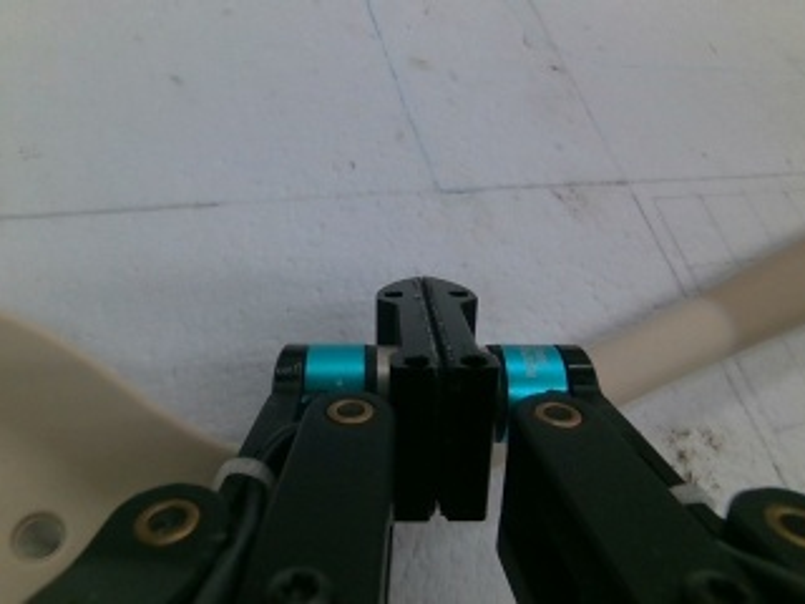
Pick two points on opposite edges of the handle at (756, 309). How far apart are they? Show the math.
Physical size: about 1.9 cm
Edge pixels: (740, 272), (768, 336)
Size in pixels = sqrt((768 - 740)^2 + (336 - 272)^2) = 70 px
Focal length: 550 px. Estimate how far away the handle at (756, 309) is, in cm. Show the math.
Depth = focal length * physical size / size in pixels = 550 * 1.9 / 70 = 14.9 cm
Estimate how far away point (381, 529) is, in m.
0.051
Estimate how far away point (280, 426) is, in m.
0.073
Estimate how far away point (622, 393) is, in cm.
11.4
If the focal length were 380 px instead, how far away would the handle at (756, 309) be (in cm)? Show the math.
Depth = focal length * physical size / size in pixels = 380 * 1.9 / 70 = 10.3 cm
